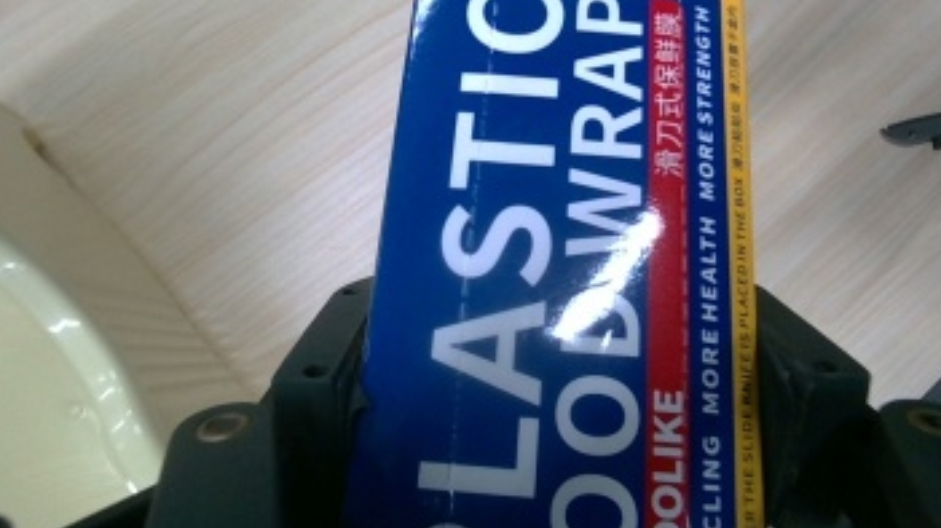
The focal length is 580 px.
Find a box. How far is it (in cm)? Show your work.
Pixel: (564, 280)
Edge pixels: (376, 278), (751, 278)
Span in pixels = 751 - 376 = 375 px
Physical span ≈ 5.4 cm
Depth = focal length × physical span / span in pixels = 580 × 5.4 / 375 = 8.4 cm
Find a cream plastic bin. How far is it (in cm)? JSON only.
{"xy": [1, 360], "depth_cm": 28.4}
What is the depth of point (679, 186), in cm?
8.7
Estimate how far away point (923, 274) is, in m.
0.35
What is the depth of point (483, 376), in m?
0.08
